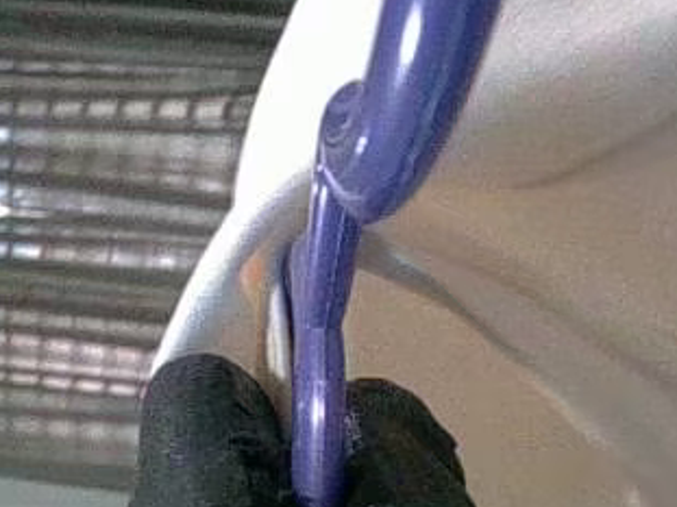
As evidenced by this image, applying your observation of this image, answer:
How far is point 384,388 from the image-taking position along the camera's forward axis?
0.088m

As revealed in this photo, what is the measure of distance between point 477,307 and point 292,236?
26 mm

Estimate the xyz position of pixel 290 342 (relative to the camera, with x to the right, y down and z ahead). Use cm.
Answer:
(-0.5, 0.9, 8.7)

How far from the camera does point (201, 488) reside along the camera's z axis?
66 mm

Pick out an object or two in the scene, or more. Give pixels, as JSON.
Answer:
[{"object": "hanger", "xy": [340, 260]}]

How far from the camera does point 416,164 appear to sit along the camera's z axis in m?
0.064

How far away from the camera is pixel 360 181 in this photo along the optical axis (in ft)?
0.217

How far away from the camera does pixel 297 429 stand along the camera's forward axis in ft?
0.252

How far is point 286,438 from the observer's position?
0.079 meters

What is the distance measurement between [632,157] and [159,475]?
73mm

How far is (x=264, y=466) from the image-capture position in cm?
7.0

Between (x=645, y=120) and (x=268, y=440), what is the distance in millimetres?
64

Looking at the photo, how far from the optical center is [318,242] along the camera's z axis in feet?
0.253

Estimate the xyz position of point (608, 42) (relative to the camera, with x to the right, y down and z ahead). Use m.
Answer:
(0.031, -0.024, 0.108)
